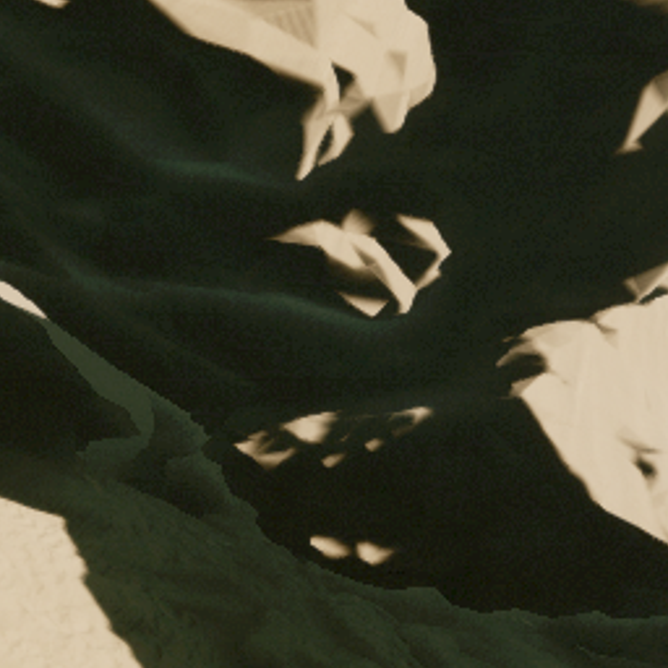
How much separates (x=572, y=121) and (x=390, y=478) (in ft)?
23.9

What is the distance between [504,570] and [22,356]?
1223 centimetres

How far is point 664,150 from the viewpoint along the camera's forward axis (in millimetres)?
15583

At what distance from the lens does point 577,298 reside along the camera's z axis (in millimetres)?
18079

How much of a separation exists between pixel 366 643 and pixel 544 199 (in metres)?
9.89

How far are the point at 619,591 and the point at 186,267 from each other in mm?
9368

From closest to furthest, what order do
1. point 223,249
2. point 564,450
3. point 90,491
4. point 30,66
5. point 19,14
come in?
point 19,14
point 30,66
point 564,450
point 223,249
point 90,491

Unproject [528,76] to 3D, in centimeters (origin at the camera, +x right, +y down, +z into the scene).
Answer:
(358, -476, 1473)

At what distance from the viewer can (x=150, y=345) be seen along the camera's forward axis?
20.6 metres

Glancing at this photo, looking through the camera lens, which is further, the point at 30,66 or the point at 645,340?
the point at 645,340

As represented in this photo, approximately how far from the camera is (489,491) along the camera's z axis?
15.0 metres

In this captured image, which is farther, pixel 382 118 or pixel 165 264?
pixel 165 264

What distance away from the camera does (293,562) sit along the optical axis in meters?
21.6

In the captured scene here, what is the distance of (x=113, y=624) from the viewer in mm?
14943

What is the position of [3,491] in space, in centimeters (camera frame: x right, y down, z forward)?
(-647, 294, 1722)

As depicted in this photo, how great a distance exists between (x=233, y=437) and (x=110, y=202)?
5402mm

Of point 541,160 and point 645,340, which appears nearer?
point 541,160

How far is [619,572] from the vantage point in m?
14.1

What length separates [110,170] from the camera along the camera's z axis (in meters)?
14.1

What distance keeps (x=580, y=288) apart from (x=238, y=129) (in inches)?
344

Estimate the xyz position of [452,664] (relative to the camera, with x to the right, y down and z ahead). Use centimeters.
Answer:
(260, 694, 1968)

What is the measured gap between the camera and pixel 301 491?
15.8m

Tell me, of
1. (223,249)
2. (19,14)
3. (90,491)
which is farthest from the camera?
(90,491)
